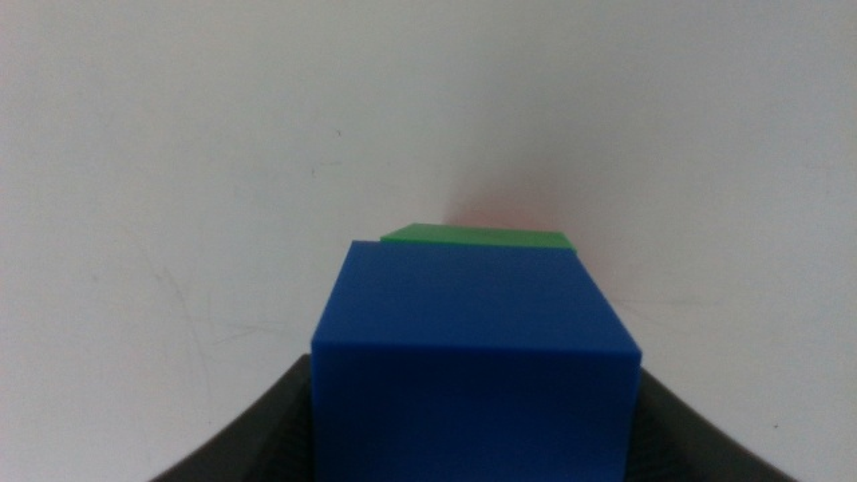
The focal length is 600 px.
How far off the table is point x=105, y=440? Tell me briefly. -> It's 0.0 centimetres up.
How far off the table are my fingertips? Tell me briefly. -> The tips are 13.3 centimetres up.
